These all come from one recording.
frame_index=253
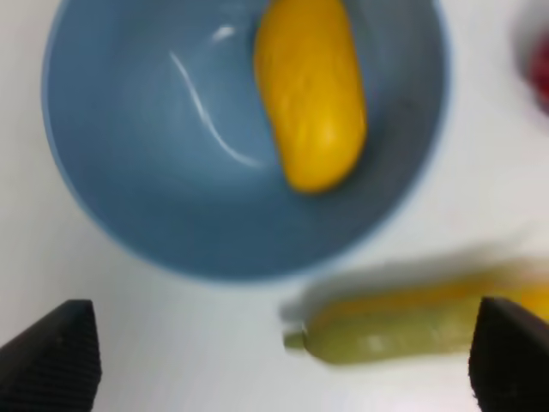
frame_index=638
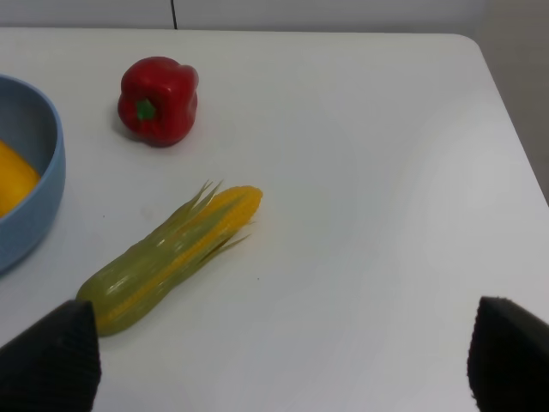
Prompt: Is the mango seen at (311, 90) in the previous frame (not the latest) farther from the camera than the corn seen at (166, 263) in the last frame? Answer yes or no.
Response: No.

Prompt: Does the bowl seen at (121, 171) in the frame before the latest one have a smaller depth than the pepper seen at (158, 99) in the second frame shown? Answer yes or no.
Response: Yes.

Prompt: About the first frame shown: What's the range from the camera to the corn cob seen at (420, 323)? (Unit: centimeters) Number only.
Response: 31

